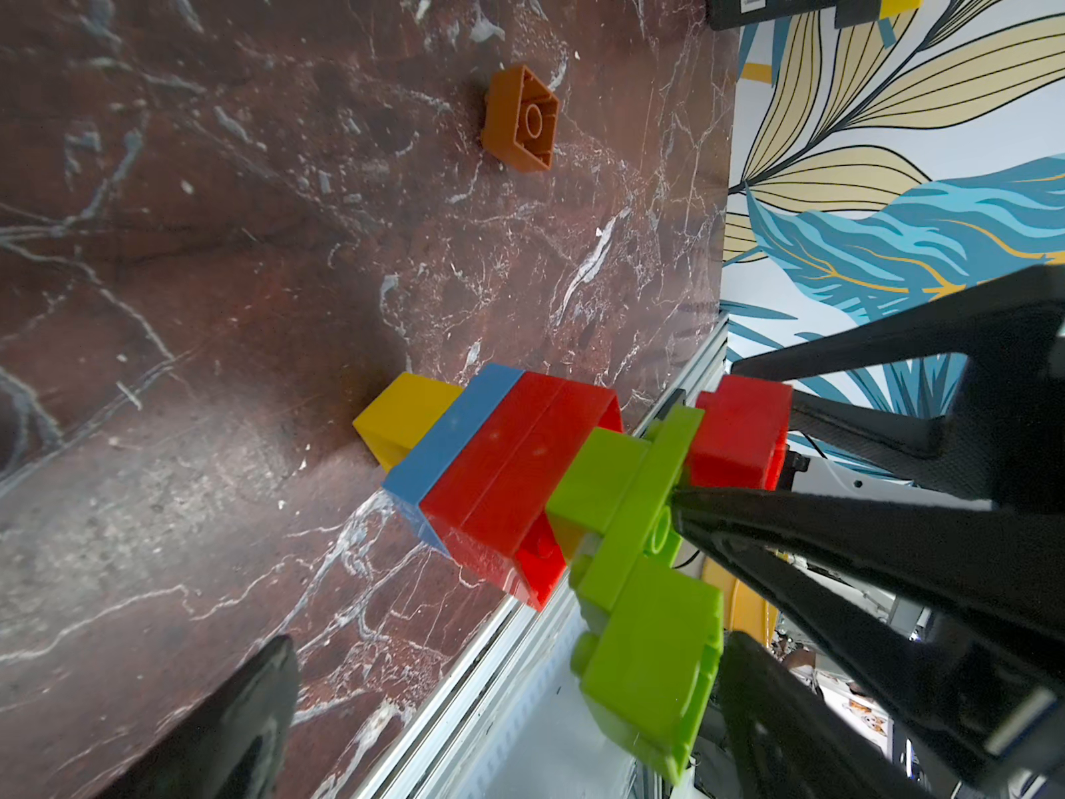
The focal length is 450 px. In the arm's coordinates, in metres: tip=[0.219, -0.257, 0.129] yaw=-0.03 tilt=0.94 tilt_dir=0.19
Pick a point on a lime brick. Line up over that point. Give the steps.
Lime brick: pixel (652, 663)
Spot straight below the gripper: (253, 491)
Error right in the picture: about 0.017 m
Error up in the picture: about -0.001 m
Picture right, in the arm's axes = (cos(yaw), sin(yaw)) = (cos(-0.03), sin(-0.03)) = (1.000, -0.030)
Picture up, in the arm's axes = (-sin(yaw), cos(yaw)) = (0.030, 1.000)
Move = error right * picture right + error up * picture up = 0.017 * (1.000, -0.030) + (-0.001) * (0.030, 1.000) = (0.017, -0.002) m
New position = tip + move = (0.219, -0.257) + (0.017, -0.002) = (0.236, -0.259) m
Length of the move = sqrt(0.017^2 + (-0.002)^2) = 0.017 m
Lined up to begin with (within 0.02 m)? 0.017 < 0.02, so yes
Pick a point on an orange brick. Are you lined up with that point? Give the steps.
Orange brick: pixel (520, 117)
Spot straight below the gripper: (253, 491)
Error right in the picture: about 0.131 m
Error up in the picture: about 0.134 m
Picture right, in the arm's axes = (cos(yaw), sin(yaw)) = (cos(-0.03), sin(-0.03)) = (1.000, -0.030)
Picture up, in the arm's axes = (-sin(yaw), cos(yaw)) = (0.030, 1.000)
Move = error right * picture right + error up * picture up = 0.131 * (1.000, -0.030) + 0.134 * (0.030, 1.000) = (0.135, 0.130) m
New position = tip + move = (0.219, -0.257) + (0.135, 0.130) = (0.354, -0.127) m
Length of the move = sqrt(0.135^2 + 0.130^2) = 0.187 m
Lined up (within 0.02 m)? 0.187 >= 0.02, so no
